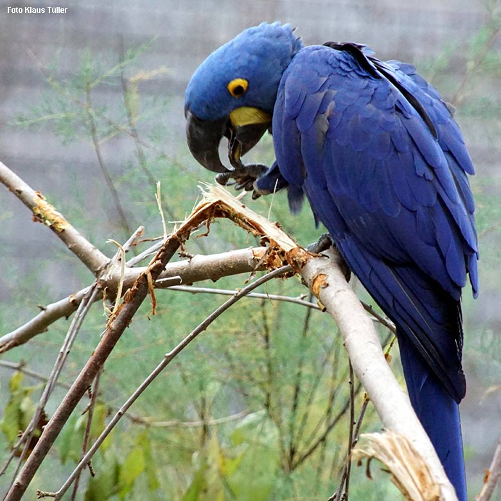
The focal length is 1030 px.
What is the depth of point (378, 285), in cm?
116.7
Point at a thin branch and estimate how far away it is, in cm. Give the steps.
Position in the image: (97, 360)
Opposite edges: (9, 499), (188, 219)
Size in pixels = sqrt((188 - 9)**2 + (499 - 219)**2) = 332 px
Physical size ~ 32.0 cm
Distance from the camera = focal length * physical size / size in pixels = 1030 * 32.0 / 332 = 99.3 cm
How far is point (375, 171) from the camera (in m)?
1.212
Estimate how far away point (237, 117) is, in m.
1.390
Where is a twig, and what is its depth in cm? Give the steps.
Position in the image: (160, 369)
Opposite edges: (54, 500), (288, 265)
Size in pixels = sqrt((288 - 54)**2 + (500 - 265)**2) = 332 px
Physical size ~ 32.0 cm
Distance from the camera = focal length * physical size / size in pixels = 1030 * 32.0 / 332 = 99.3 cm
